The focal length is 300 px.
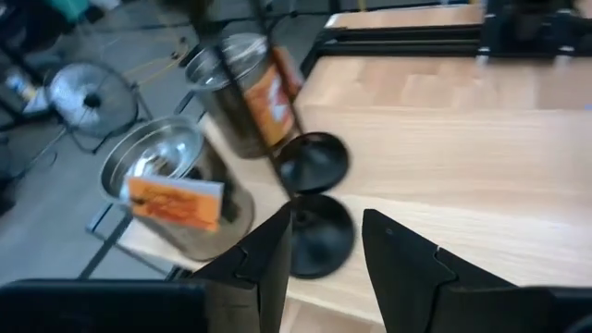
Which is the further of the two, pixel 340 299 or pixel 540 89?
pixel 540 89

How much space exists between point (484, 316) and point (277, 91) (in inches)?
9.56

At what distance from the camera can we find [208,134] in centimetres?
35.0

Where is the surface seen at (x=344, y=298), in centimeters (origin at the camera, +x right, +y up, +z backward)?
(3.1, -8.7, -20.2)

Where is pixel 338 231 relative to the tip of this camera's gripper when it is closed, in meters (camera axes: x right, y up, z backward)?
(0.019, -0.026, -0.112)

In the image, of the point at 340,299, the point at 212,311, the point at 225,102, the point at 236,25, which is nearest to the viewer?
the point at 212,311

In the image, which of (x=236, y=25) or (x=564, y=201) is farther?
(x=236, y=25)

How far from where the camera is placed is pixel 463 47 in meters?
0.531

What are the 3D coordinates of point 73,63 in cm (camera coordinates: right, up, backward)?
(-152.5, 72.3, -200.5)

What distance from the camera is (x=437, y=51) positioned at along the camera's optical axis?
1.809 ft

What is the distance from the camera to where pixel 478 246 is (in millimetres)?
208

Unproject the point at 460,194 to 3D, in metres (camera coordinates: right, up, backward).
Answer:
(0.127, -0.019, -0.234)

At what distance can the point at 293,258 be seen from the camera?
215mm

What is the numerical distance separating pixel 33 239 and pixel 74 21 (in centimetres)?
326.0

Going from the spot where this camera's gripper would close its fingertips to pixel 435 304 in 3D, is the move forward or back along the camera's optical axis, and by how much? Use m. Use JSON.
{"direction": "back", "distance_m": 0.050}

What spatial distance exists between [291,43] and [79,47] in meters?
3.097

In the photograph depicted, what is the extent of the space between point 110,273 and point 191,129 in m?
1.736

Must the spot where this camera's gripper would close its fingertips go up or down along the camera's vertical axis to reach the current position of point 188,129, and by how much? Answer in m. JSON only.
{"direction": "up", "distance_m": 0.048}

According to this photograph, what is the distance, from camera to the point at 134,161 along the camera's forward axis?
21.7cm

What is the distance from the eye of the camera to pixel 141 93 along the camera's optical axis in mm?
2722

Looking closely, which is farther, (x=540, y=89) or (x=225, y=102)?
(x=540, y=89)

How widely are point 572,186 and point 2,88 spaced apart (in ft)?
13.491

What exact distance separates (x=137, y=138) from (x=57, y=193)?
249.4 centimetres

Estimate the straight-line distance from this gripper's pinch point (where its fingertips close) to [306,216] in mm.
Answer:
116

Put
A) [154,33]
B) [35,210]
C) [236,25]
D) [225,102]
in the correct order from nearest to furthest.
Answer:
[225,102] < [35,210] < [236,25] < [154,33]

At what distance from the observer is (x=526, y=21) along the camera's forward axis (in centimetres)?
46.1

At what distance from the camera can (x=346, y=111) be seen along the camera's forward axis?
319mm
